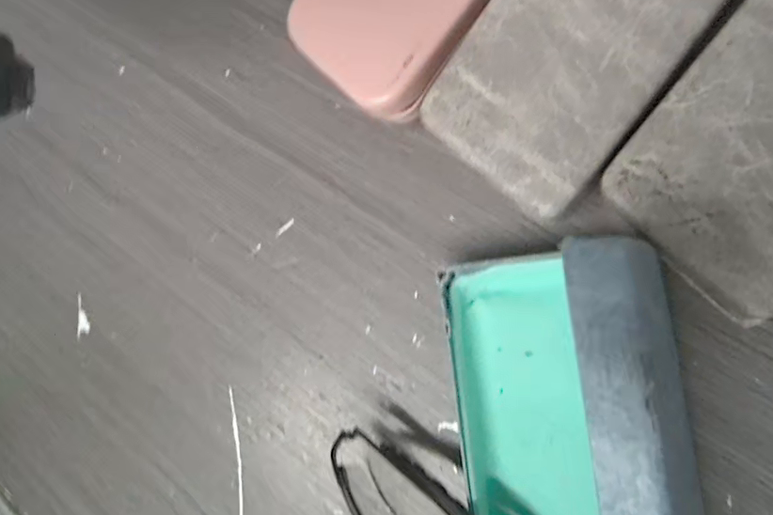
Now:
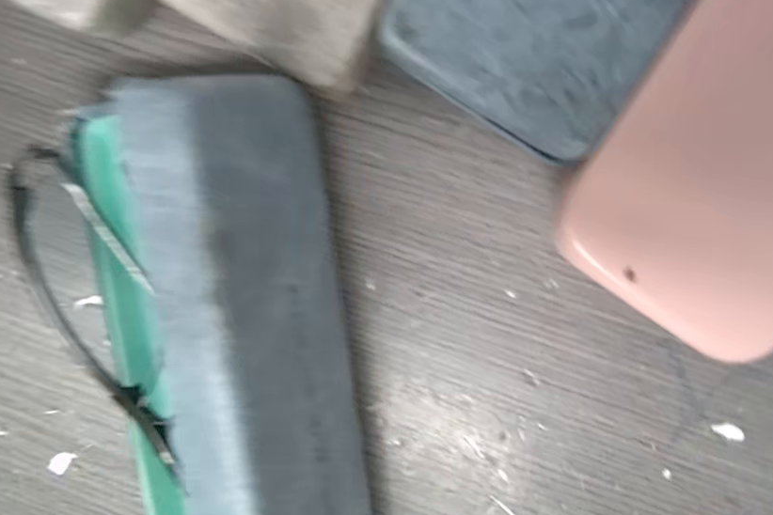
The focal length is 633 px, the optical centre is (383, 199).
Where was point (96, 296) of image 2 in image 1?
[455, 422]
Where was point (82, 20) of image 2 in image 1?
[548, 211]
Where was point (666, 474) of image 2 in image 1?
out of view
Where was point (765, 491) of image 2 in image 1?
out of view
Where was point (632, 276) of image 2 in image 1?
out of view
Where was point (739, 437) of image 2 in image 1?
out of view
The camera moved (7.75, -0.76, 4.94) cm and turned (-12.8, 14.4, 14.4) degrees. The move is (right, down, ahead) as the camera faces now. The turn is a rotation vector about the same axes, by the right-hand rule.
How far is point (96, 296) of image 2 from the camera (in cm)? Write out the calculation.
Same point in image 1: (455, 422)
Lens distortion: small, but non-square pixels can throw off triangulation
Estimated depth ≈ 22.0 cm
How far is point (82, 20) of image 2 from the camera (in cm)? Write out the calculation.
Same point in image 1: (548, 211)
Lens distortion: small, but non-square pixels can throw off triangulation
Estimated depth ≈ 17.0 cm
